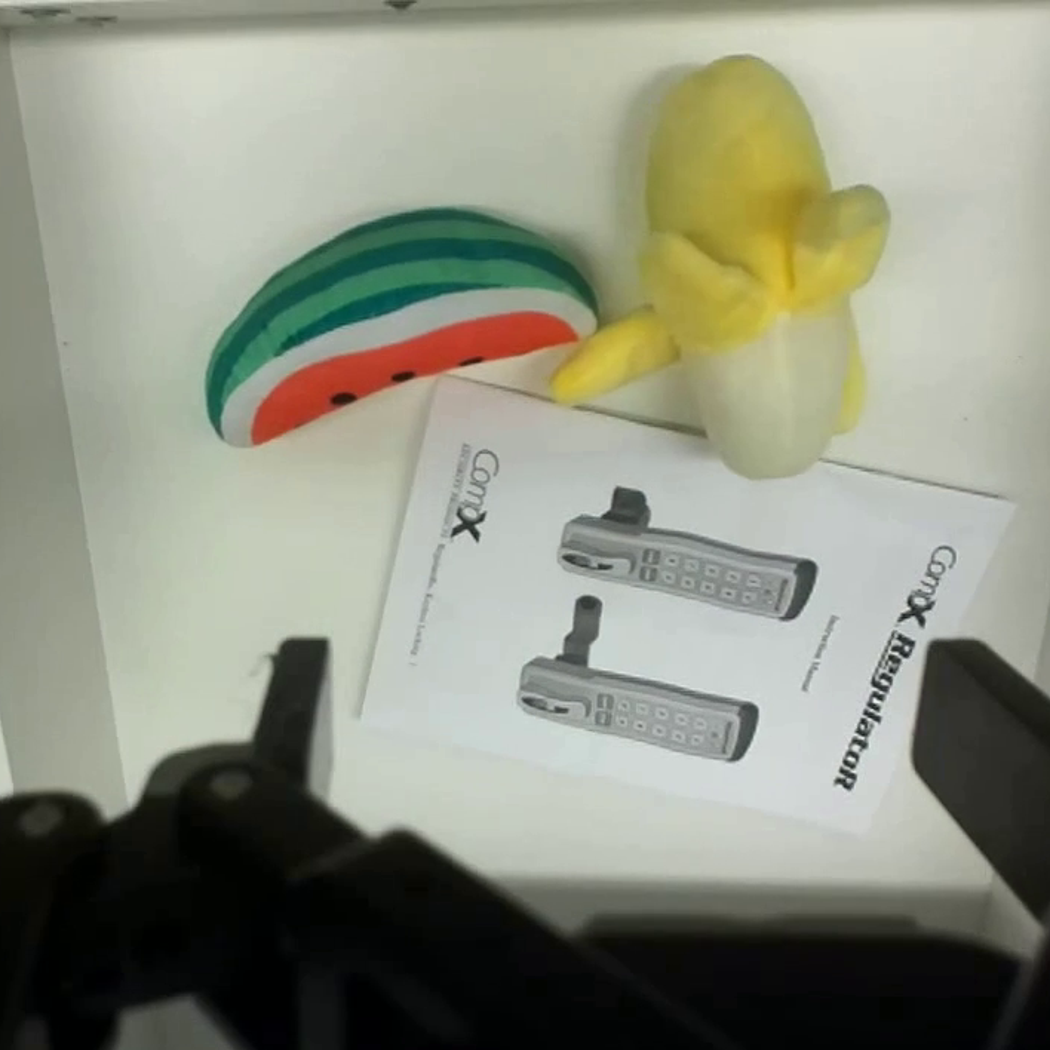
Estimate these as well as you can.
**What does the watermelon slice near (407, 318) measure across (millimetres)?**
about 53 millimetres

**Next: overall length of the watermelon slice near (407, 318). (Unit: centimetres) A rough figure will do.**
about 12 centimetres

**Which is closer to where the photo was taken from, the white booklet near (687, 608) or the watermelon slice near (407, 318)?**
the watermelon slice

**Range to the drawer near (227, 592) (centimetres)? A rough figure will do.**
about 43 centimetres

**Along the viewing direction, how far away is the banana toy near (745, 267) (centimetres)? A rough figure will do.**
about 32 centimetres

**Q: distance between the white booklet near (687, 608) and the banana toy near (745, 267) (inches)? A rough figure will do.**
about 6 inches

